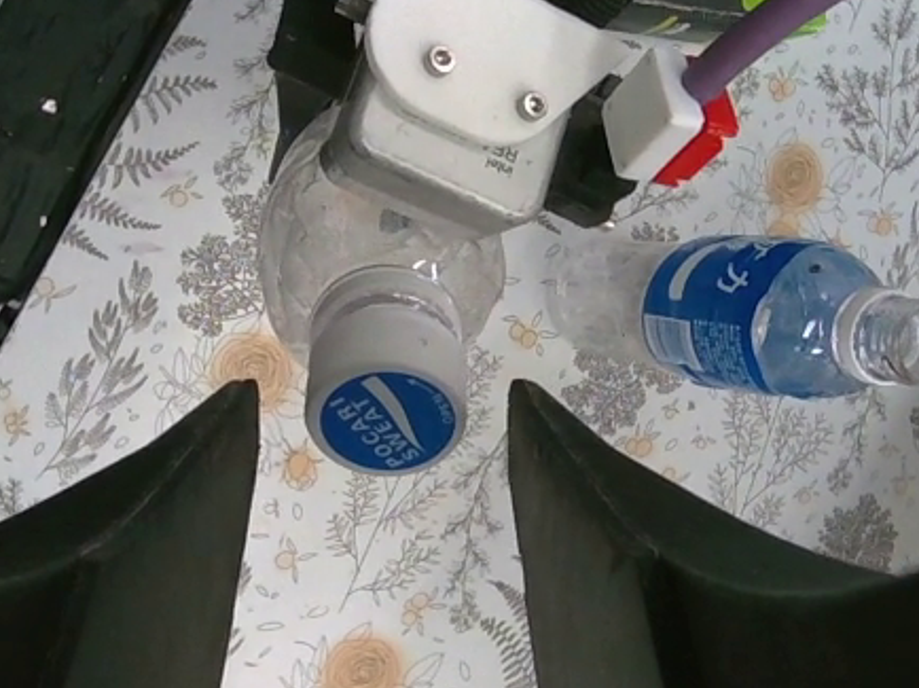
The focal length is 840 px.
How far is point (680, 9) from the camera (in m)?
0.395
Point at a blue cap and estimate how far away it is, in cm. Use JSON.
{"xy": [386, 401], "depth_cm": 14.9}
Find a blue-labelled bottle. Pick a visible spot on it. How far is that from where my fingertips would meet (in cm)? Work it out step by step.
Where the fingertips would meet: at (378, 385), depth ≈ 14.9 cm
Blue-labelled bottle: at (757, 316), depth ≈ 28.7 cm
Ahead = object depth - fingertip depth = 28.7 - 14.9 = 13.8 cm
Right of the fingertips ≈ 13.0 cm
Down from the fingertips ≈ -0.6 cm
Straight-line distance = sqrt(ahead^2 + right^2 + down^2) = sqrt(13.8^2 + 13.0^2 + (-0.6)^2) = 19.0 cm
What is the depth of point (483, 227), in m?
0.167
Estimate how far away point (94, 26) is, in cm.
38.0
